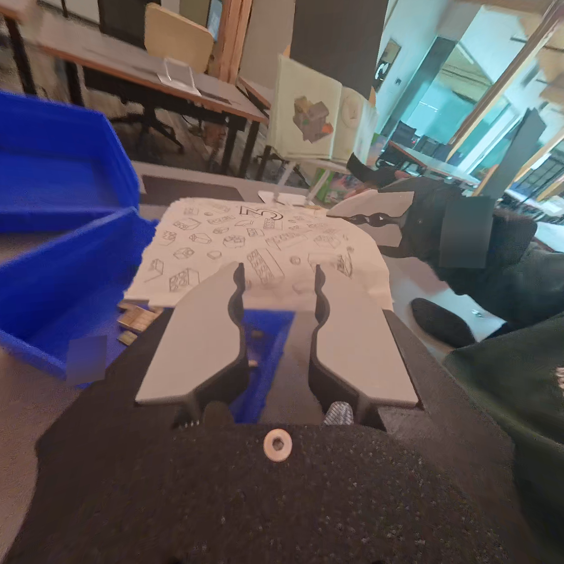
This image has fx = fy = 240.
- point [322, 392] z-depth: 7.4 cm
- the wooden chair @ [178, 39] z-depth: 132.4 cm
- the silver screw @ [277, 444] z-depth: 5.2 cm
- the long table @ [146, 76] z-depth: 132.6 cm
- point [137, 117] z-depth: 208.5 cm
